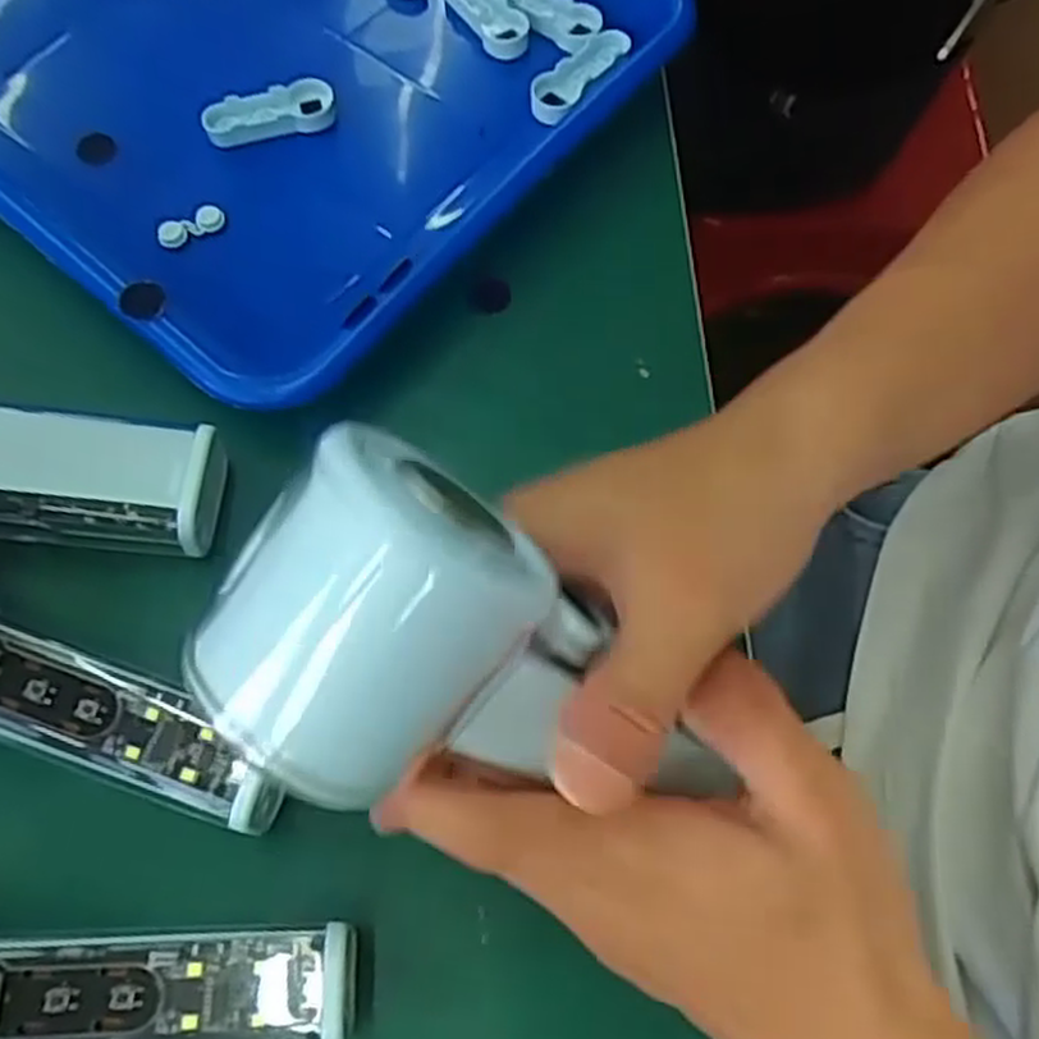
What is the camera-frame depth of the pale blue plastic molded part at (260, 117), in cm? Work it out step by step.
Edge pixels: (201, 127), (335, 100)
Physical size parallel to the image plane ≈ 5.3 cm
Size in pixels = √((335 − 201)² + (127 − 100)²) = 137 px
Focal length ≈ 950 px
Distance = focal length × physical size ÷ size in pixels = 950 × 5.3 ÷ 137 = 36.8 cm
